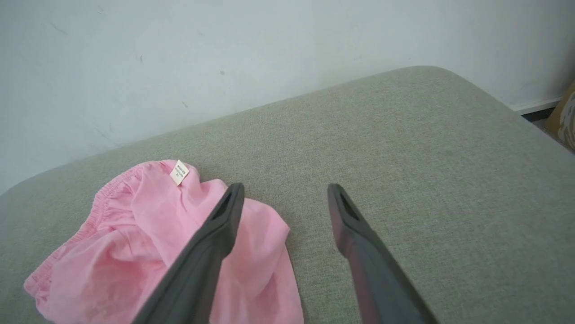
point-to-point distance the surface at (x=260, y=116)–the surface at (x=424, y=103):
27 cm
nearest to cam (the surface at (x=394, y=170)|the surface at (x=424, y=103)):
the surface at (x=394, y=170)
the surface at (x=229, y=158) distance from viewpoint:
33 cm
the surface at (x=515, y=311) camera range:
15 cm
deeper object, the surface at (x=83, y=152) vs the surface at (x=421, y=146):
the surface at (x=83, y=152)
